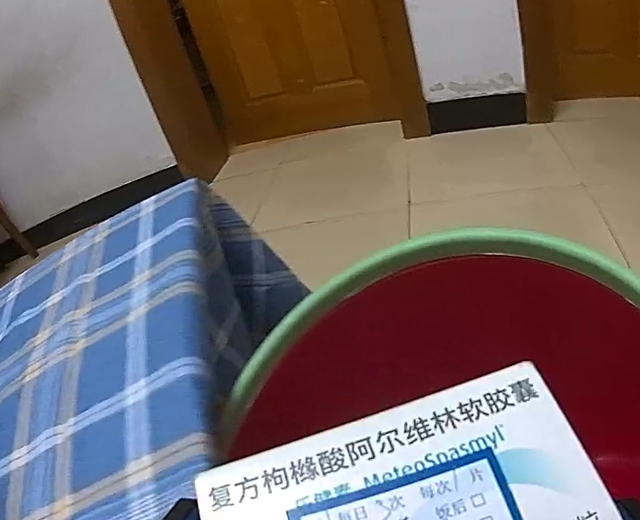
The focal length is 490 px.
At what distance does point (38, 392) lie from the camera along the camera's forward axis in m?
0.248

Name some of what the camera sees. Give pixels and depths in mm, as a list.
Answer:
- white medicine box [405,513]: 89 mm

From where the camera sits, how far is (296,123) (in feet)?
6.707

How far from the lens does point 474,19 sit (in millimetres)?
1425

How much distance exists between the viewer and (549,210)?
1.157 m

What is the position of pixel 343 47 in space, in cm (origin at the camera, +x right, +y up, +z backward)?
(5.8, 84.6, -178.6)

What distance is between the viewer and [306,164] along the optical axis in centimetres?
180.0

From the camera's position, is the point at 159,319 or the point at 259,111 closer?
the point at 159,319

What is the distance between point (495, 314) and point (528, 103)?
1.572 m

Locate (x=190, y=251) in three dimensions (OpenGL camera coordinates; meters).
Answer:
(-0.084, 0.008, -0.309)

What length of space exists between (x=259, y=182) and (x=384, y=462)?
1752 mm

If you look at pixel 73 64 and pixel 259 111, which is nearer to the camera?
pixel 73 64

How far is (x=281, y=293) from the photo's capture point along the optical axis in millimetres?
500

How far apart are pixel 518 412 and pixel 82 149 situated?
218.9 cm

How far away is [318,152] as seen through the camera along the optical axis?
186.0 cm

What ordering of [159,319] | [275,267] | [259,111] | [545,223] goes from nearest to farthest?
[159,319]
[275,267]
[545,223]
[259,111]

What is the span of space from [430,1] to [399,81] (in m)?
0.313

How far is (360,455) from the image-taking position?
0.332 ft
